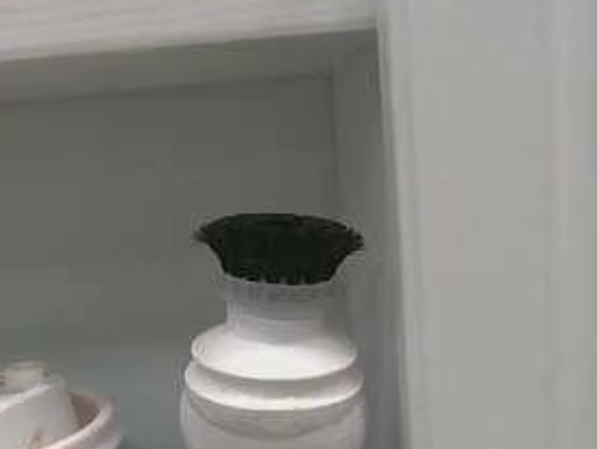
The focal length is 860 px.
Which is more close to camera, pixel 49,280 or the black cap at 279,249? The black cap at 279,249 is the nearer one.
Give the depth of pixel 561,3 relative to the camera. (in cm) It's 17.9 centimetres away.
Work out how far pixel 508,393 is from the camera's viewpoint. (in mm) Its depth is about 182 millimetres.
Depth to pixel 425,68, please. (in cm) Depth: 17.7 centimetres.
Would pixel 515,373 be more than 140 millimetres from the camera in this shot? yes
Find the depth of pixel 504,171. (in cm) Its depth is about 17.9 centimetres.
